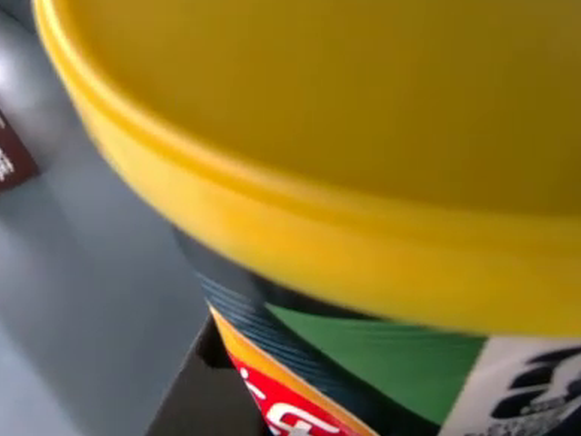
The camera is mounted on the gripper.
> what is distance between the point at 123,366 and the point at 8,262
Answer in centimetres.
About 13.0 cm.
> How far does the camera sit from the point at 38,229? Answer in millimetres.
About 373 mm.
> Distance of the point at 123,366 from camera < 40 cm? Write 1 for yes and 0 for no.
1
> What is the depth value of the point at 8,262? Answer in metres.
About 0.354 m.
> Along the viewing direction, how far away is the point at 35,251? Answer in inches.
About 14.1 in.
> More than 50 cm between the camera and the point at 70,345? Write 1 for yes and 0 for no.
0
